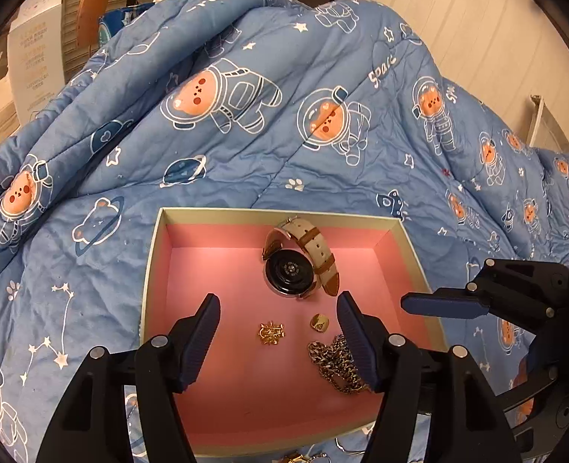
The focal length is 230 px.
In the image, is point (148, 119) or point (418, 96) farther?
point (418, 96)

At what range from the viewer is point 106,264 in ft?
0.466

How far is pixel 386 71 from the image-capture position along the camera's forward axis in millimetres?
229

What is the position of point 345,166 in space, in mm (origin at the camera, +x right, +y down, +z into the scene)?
(73, -78, 264)

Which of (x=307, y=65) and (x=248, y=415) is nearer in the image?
(x=248, y=415)

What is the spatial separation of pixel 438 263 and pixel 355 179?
151 mm

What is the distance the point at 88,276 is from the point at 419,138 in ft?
1.471

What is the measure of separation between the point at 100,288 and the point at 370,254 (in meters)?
0.246

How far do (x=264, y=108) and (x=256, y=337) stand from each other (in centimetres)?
20.4

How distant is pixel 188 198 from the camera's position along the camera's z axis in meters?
0.203

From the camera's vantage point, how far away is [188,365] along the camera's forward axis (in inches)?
2.64

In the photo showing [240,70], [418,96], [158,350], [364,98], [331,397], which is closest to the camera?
[158,350]

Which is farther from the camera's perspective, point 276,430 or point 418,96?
point 418,96

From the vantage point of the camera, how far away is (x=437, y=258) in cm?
24.4

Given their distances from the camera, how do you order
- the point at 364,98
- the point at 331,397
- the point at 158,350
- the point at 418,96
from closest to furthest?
1. the point at 158,350
2. the point at 331,397
3. the point at 364,98
4. the point at 418,96

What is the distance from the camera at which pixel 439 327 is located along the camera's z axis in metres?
0.134

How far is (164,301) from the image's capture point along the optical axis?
0.465ft

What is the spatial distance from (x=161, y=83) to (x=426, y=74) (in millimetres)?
358

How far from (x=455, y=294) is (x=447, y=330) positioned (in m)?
0.125

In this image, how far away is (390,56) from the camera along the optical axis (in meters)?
0.217

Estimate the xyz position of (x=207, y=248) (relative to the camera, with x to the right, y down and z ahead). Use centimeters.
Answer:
(-6.3, 1.4, 18.2)

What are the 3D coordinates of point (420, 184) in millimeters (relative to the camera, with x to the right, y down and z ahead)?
(211, -73, 308)

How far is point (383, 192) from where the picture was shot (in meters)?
0.286
